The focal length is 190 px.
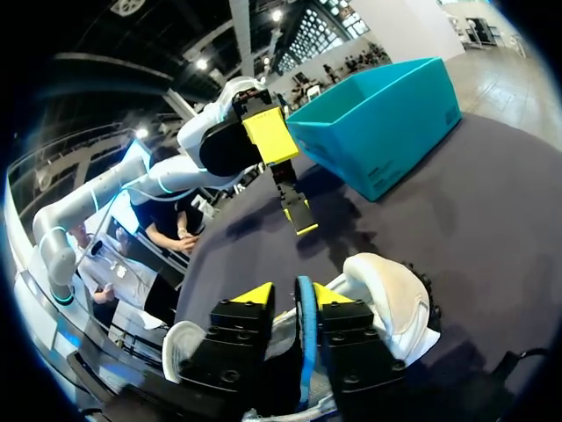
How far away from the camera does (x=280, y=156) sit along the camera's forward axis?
0.347ft

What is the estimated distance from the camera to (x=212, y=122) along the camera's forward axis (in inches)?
11.22

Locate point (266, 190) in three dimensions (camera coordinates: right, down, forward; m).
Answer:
(-0.090, -0.087, 0.611)

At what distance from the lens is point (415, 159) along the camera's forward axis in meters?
0.25

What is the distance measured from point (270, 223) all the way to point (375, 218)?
0.839ft

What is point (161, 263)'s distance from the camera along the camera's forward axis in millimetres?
2146

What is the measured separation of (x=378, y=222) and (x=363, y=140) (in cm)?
11.4

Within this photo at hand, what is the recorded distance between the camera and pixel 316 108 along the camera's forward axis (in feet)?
1.64

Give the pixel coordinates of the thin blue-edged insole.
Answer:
(305, 326)

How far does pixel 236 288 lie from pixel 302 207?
25.6 cm

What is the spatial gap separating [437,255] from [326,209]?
0.704 feet

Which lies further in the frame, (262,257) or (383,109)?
(262,257)

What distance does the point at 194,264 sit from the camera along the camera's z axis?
63.8cm

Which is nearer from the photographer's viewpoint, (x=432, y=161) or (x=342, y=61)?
(x=432, y=161)

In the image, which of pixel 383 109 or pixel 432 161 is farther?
pixel 432 161

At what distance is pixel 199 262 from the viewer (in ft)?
1.97

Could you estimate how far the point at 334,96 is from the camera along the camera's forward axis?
0.48m

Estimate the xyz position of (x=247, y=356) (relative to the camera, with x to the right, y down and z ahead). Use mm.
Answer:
(-17, 52, 53)
